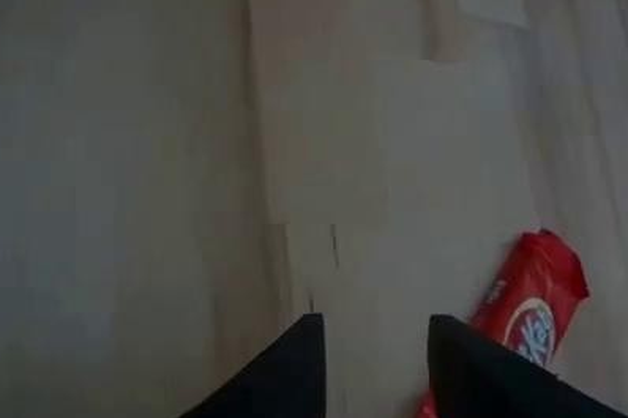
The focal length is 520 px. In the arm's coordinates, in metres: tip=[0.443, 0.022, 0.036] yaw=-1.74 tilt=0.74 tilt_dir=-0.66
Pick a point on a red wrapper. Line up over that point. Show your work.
Red wrapper: at (537, 292)
Going straight down, the gripper lands at: (308, 350)
Error right in the image ≈ 0.082 m
Error up in the image ≈ 0.022 m
Image right, in the arm's axes = (cos(yaw), sin(yaw)) = (cos(-1.74), sin(-1.74)) = (-0.168, -0.986)
Image up, in the arm's axes = (-sin(yaw), cos(yaw)) = (0.986, -0.168)
Move = error right × image right + error up × image up = 0.082 × (-0.168, -0.986) + 0.022 × (0.986, -0.168) = (0.008, -0.085) m
Goal = tip + move = (0.443, 0.022) + (0.008, -0.085) = (0.451, -0.063) m
Length of the move = √(0.008² + (-0.085)²) = 0.085 m
Already lined up (within 0.02 m)? 0.085 ≥ 0.02, so no
